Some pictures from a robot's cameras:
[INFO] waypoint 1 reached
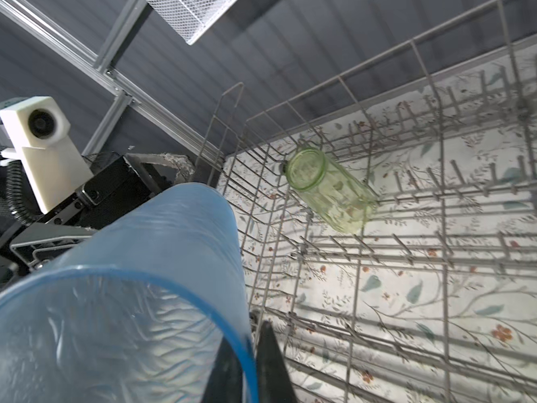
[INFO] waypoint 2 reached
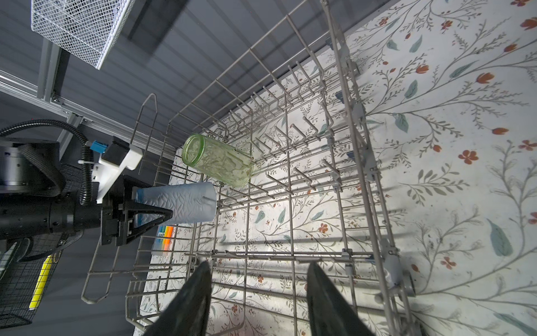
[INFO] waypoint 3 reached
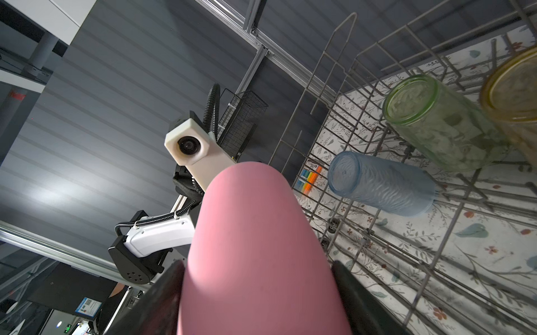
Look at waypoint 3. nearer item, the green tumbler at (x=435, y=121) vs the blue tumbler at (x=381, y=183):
The green tumbler.
